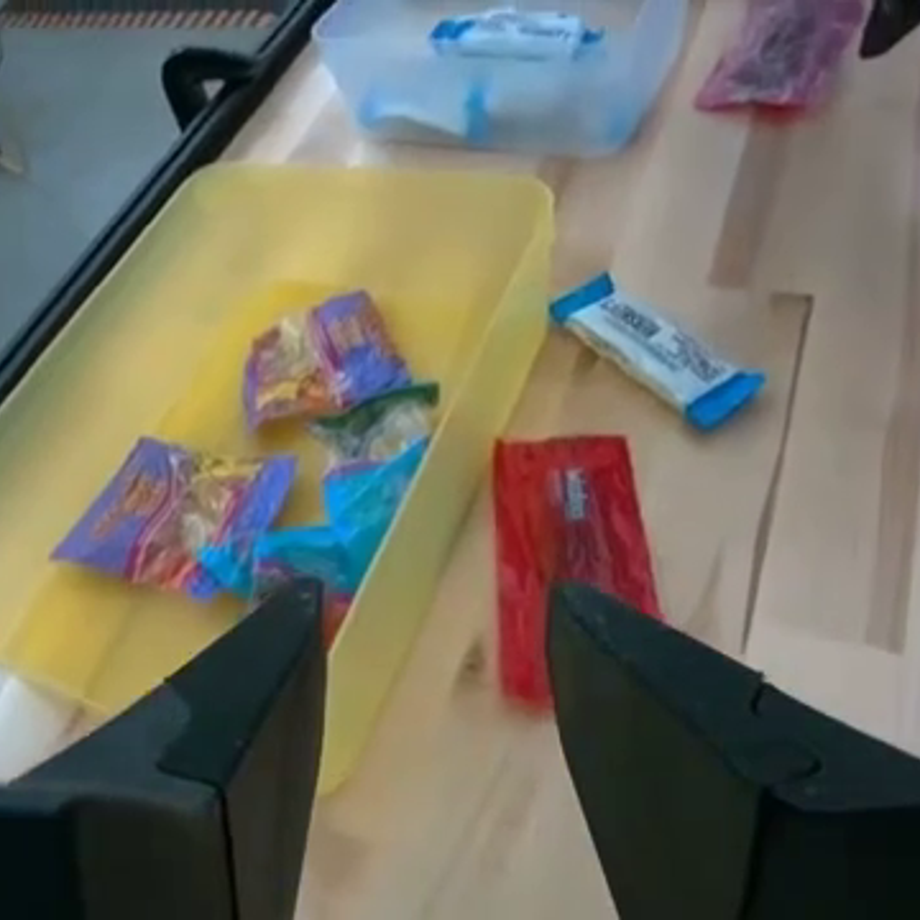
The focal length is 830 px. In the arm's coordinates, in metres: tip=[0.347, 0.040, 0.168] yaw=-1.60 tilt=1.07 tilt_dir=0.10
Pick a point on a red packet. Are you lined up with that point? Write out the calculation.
Red packet: pixel (563, 481)
Where the gripper would land, going straight down: (538, 911)
Gap right in the picture ≈ 0.030 m
Gap up in the picture ≈ 0.143 m
Picture right, in the arm's axes = (cos(yaw), sin(yaw)) = (cos(-1.60), sin(-1.60)) = (-0.029, -1.000)
Picture up, in the arm's axes = (-sin(yaw), cos(yaw)) = (1.000, -0.029)
Move = gap right × picture right + gap up × picture up = 0.030 × (-0.029, -1.000) + 0.143 × (1.000, -0.029) = (0.142, -0.034) m
Target = tip + move = (0.347, 0.040) + (0.142, -0.034) = (0.489, 0.006) m
Length of the move = √(0.142² + (-0.034)²) = 0.146 m
Lined up (within 0.02 m)? 0.146 ≥ 0.02, so no
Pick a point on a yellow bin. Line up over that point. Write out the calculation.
Yellow bin: pixel (267, 238)
Where the gripper would land, going straight down: (538, 911)
Gap right in the picture ≈ -0.093 m
Gap up in the picture ≈ 0.307 m
Picture right, in the arm's axes = (cos(yaw), sin(yaw)) = (cos(-1.60), sin(-1.60)) = (-0.029, -1.000)
Picture up, in the arm's axes = (-sin(yaw), cos(yaw)) = (1.000, -0.029)
Move = gap right × picture right + gap up × picture up = -0.093 × (-0.029, -1.000) + 0.307 × (1.000, -0.029) = (0.310, 0.084) m
Target = tip + move = (0.347, 0.040) + (0.310, 0.084) = (0.657, 0.124) m
Length of the move = √(0.310² + 0.084²) = 0.321 m
Lined up before moving (within 0.02 m)? 0.321 ≥ 0.02, so no
